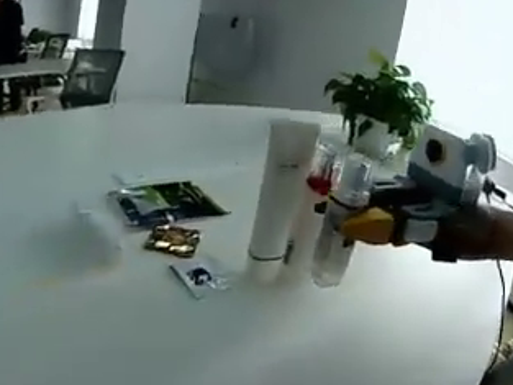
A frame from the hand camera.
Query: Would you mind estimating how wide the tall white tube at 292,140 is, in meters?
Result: I'd estimate 0.043 m.
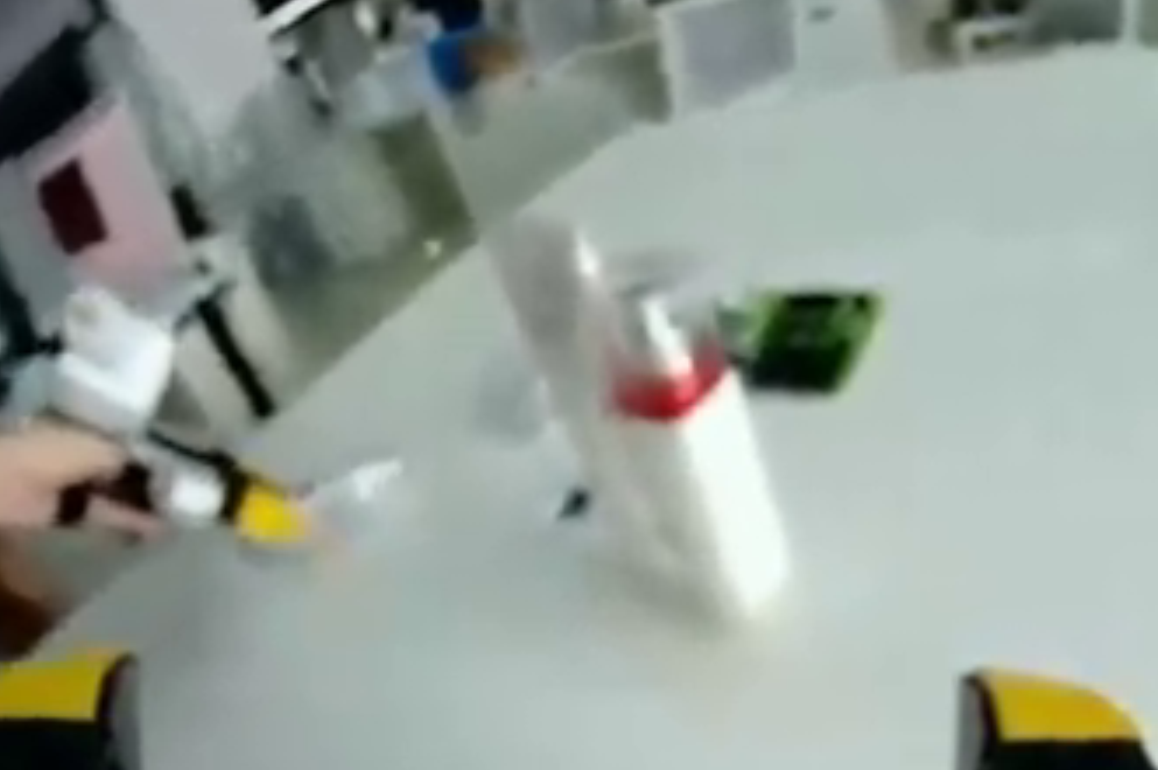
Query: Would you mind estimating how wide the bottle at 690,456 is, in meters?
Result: I'd estimate 0.054 m.
